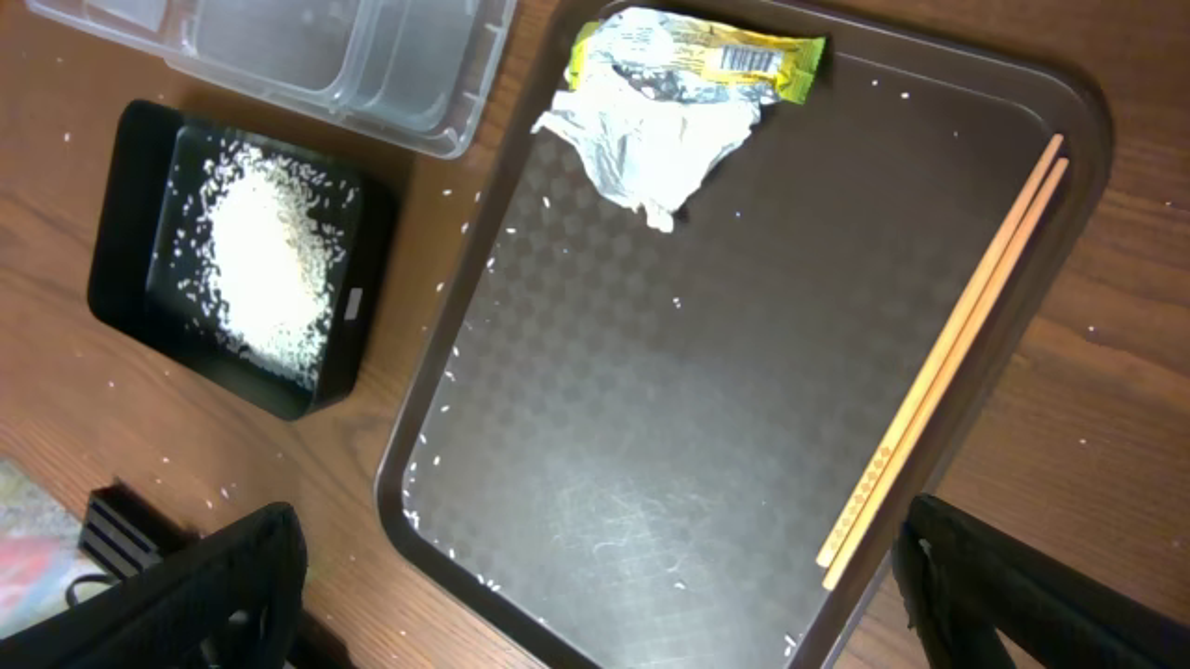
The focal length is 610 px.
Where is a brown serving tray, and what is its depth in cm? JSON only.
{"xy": [638, 435], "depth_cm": 36.4}
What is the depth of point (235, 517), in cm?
50.1
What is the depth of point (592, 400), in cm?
37.5
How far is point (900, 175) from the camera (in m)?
0.308
